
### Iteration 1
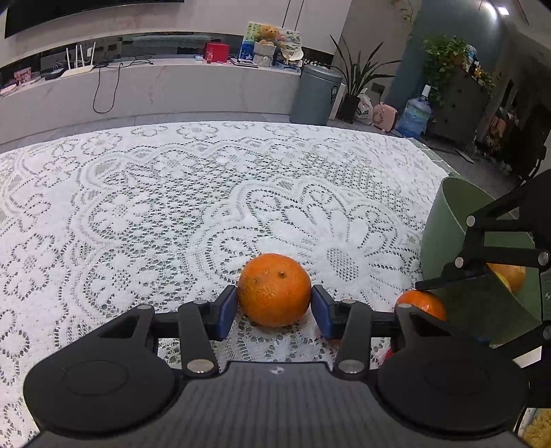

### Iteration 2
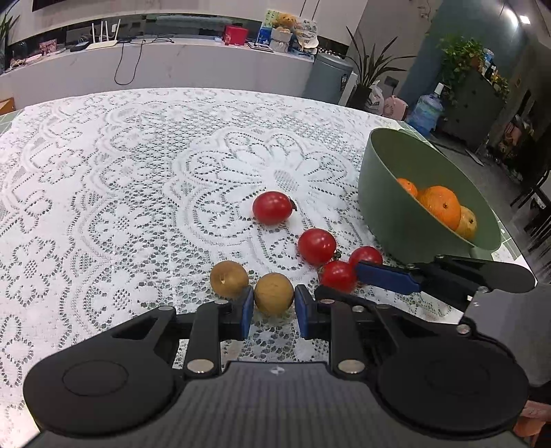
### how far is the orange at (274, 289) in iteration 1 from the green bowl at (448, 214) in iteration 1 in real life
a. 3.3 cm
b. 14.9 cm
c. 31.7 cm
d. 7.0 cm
b.

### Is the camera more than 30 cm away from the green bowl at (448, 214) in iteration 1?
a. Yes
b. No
b.

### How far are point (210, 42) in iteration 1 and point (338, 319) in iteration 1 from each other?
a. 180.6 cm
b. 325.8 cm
a.

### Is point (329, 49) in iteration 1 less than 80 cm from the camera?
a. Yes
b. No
b.

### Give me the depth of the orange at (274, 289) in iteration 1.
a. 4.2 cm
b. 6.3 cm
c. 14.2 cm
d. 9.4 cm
c.

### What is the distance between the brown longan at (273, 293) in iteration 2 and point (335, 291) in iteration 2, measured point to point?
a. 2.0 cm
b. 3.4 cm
b.

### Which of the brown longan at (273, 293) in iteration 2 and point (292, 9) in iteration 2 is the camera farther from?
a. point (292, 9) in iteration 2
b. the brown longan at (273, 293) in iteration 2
a.

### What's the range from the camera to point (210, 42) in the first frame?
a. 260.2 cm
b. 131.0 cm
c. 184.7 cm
b.

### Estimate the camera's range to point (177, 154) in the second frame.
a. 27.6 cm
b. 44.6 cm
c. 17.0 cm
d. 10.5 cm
a.

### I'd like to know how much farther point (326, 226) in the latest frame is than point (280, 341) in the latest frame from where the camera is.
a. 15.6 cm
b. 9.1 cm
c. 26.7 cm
b.

